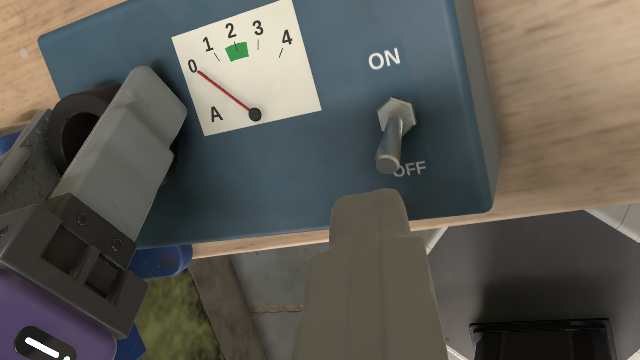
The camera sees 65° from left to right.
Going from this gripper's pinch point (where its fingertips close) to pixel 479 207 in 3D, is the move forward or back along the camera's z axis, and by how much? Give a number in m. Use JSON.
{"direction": "forward", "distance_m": 0.041}

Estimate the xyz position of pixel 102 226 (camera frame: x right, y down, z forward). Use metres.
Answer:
(-0.072, 0.015, 0.167)

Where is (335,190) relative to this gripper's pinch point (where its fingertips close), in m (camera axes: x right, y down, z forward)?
(-0.010, -0.011, 0.062)

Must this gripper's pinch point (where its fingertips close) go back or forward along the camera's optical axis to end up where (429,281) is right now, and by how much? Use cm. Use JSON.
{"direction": "back", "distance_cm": 4.9}

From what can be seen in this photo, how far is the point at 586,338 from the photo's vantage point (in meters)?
0.880

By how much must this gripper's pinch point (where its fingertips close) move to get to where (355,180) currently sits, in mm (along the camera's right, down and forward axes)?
(-2, -16, 57)

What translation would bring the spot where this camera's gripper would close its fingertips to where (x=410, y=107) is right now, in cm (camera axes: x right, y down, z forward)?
(1.7, -4.3, 3.4)

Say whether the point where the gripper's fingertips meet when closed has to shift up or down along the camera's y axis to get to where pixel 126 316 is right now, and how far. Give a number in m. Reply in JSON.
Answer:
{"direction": "down", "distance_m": 0.029}

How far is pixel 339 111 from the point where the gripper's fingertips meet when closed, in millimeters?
66

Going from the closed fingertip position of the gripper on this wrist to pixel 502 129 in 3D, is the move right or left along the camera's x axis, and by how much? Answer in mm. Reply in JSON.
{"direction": "right", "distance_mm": 73}

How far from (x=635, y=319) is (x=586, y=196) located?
0.802 meters

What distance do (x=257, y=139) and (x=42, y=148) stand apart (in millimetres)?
103

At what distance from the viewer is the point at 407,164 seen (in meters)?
0.198

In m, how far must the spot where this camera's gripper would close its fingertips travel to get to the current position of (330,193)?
0.065

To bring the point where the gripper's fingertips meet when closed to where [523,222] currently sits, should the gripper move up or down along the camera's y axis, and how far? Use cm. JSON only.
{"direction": "down", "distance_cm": 6.0}

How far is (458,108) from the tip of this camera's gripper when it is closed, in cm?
6.2

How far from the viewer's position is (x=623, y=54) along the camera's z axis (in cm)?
21.8

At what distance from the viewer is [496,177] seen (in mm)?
214

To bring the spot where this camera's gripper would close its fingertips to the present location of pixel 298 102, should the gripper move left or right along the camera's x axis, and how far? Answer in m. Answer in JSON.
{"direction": "left", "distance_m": 0.025}
